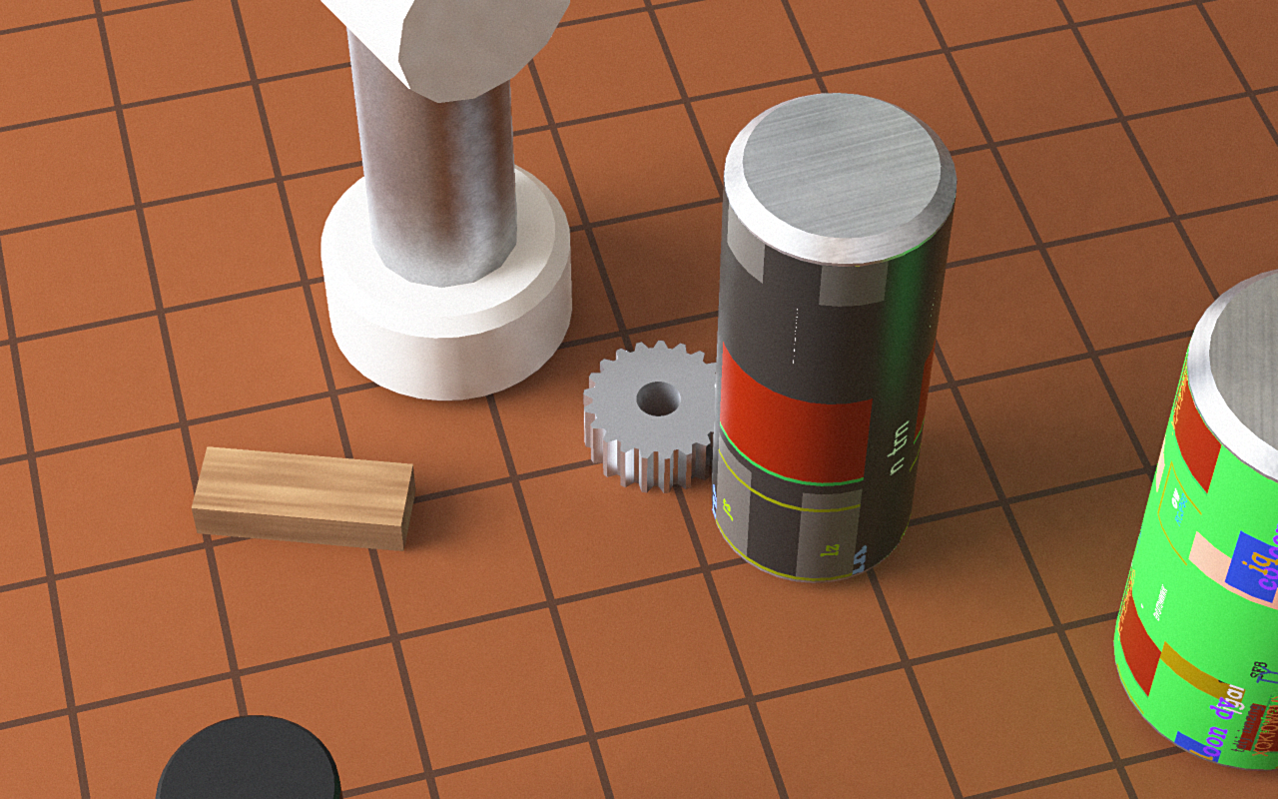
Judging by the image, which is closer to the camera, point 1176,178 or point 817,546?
point 817,546

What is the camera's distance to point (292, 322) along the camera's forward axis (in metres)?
0.743

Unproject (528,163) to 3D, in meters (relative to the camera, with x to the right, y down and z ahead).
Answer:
(-0.033, -0.070, 0.781)

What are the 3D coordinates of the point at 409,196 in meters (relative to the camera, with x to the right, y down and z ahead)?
(-0.059, -0.052, 0.678)

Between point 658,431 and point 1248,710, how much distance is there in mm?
170

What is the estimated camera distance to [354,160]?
0.781 metres

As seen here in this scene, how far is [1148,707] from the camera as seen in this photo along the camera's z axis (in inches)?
25.73

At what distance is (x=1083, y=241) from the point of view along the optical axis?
2.500 feet

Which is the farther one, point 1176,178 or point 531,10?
point 1176,178

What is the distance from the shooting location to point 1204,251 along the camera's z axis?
2.493 feet

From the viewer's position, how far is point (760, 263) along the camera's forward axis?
59.6 centimetres

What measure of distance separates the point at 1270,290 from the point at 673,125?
246 mm

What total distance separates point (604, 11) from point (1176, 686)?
299mm

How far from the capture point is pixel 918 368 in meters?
0.630

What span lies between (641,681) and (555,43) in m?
0.232

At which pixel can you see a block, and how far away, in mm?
(305, 498), 691 mm

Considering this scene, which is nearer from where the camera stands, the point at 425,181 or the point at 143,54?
the point at 425,181

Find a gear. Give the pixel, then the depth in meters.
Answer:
(652, 416), 0.703 meters

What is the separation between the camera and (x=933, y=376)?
2.399 ft
